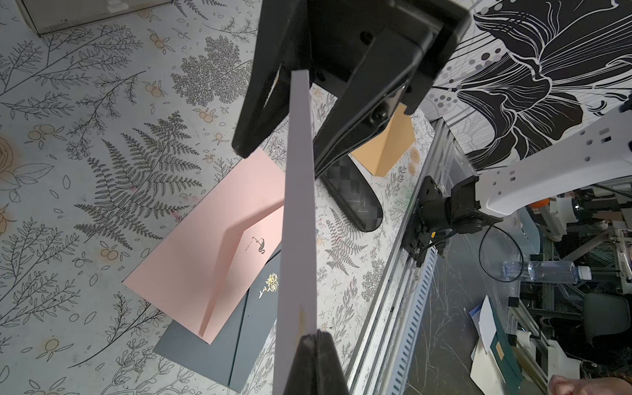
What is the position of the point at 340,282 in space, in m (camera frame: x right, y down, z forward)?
(0.040, 0.131, 0.396)

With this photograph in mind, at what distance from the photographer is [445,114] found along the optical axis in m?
0.708

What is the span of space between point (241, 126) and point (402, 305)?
46.4cm

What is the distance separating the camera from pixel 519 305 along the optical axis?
724 mm

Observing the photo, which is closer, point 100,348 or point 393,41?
point 393,41

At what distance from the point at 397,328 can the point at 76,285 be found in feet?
1.531

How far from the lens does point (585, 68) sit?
51.1 cm

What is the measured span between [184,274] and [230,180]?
12.0 centimetres

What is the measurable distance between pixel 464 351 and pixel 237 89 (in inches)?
27.56

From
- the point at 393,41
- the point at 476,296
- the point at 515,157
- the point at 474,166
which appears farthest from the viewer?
the point at 474,166

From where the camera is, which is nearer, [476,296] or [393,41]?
[393,41]

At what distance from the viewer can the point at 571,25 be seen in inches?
18.92

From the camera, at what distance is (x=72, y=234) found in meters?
0.224

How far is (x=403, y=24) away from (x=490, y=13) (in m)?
0.597

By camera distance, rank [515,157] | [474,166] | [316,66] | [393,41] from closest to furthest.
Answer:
[393,41]
[316,66]
[515,157]
[474,166]

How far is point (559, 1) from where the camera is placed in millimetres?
469

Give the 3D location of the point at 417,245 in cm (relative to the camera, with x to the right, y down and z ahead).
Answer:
(21.4, 9.7, 51.9)

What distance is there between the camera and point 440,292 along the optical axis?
551 millimetres

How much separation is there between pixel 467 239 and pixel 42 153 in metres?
0.818

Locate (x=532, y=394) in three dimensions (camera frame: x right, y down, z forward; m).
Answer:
(0.606, 0.518, 0.674)

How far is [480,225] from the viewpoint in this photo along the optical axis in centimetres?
45.0

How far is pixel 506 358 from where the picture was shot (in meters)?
0.629

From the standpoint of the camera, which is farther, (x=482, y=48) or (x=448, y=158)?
(x=448, y=158)
